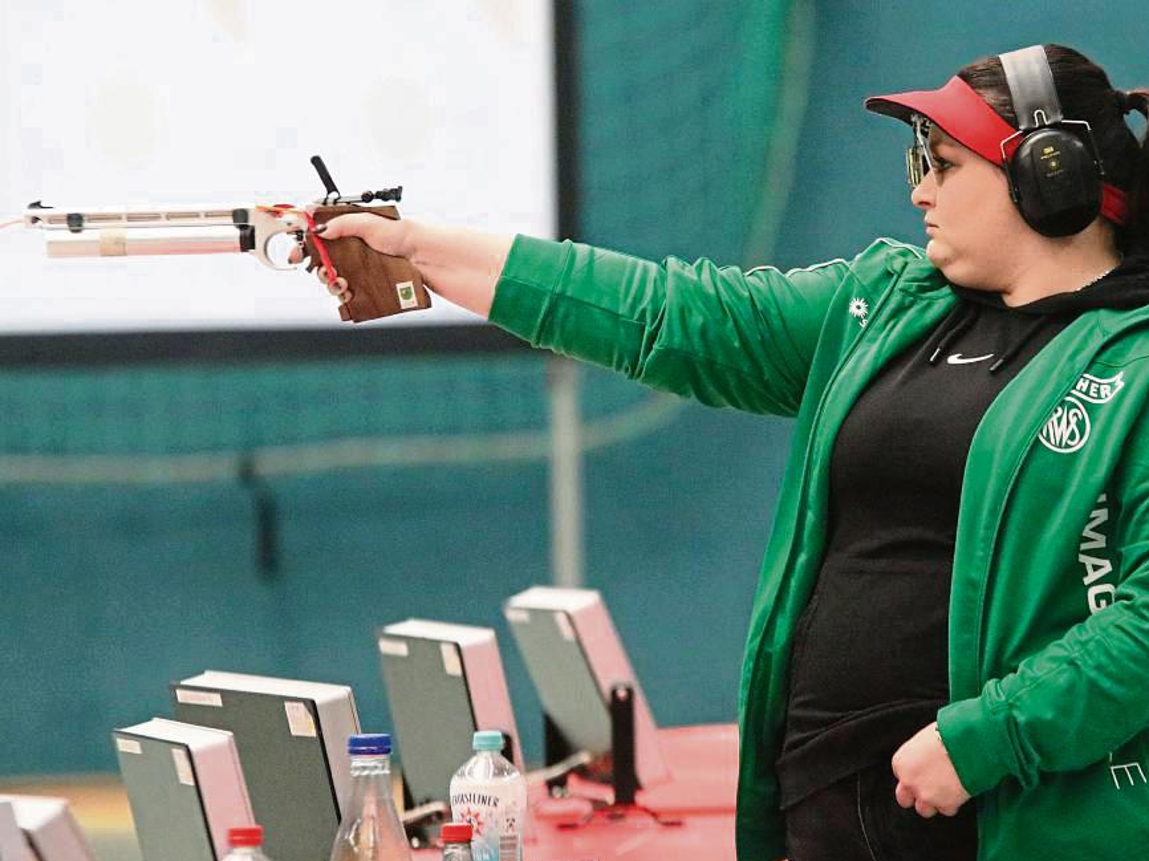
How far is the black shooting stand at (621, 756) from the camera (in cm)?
799.5
